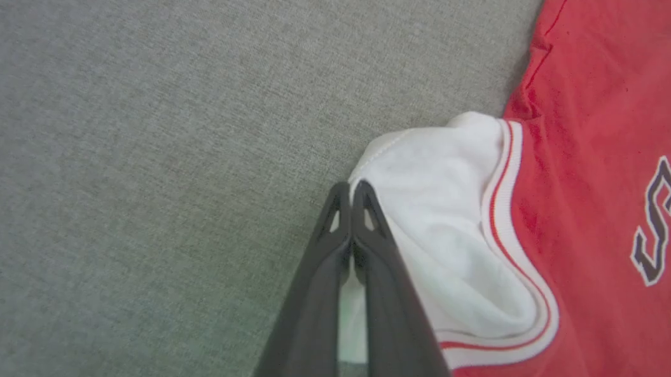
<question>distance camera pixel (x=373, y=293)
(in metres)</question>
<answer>about 0.072 metres</answer>
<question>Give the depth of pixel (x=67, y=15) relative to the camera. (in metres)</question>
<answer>about 0.130 metres</answer>
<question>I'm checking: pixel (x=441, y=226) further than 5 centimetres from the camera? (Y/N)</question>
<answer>Y</answer>
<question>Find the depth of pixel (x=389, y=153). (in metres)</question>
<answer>about 0.127 metres</answer>
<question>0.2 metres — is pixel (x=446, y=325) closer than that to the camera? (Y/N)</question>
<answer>Y</answer>
